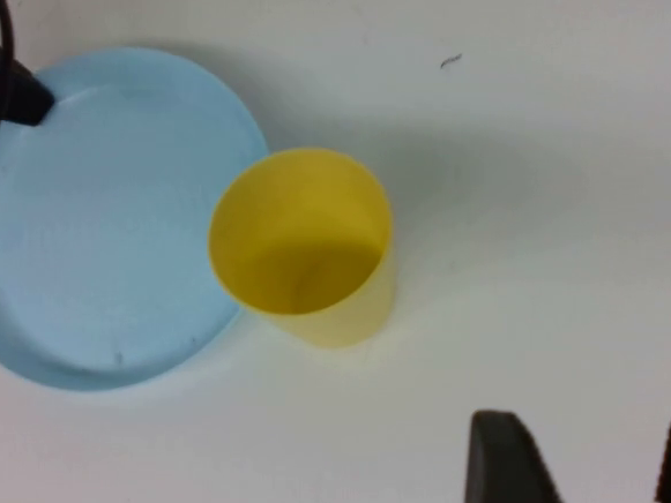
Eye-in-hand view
Distance of point 545,250 from the lens?
34.8 cm.

Tell me how far into the scene the plate at 104,212 sits, measured from the camera.
40.3 cm.

Depth estimate for the cup at 300,229, please.
34.2 cm.

Quick one: depth of point 105,80?
43.5 cm.

How far is point 400,273 from where the picture was taken?
35.8 cm.

